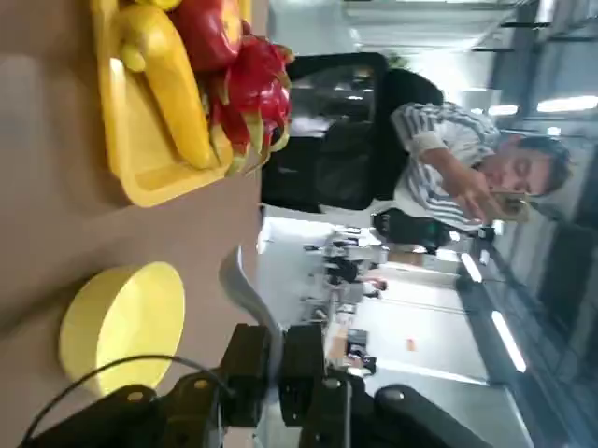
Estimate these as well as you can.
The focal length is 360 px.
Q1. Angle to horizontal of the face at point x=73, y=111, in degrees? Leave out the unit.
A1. 0

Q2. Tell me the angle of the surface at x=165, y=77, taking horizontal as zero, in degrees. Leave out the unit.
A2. 71

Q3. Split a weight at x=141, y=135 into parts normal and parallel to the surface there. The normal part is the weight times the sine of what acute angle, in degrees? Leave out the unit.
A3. 88

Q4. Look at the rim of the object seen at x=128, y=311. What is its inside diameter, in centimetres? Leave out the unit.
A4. 11.2

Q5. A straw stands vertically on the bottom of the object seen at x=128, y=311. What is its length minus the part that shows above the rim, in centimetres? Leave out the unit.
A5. 4.4

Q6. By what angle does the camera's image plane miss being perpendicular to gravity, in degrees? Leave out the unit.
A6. 77

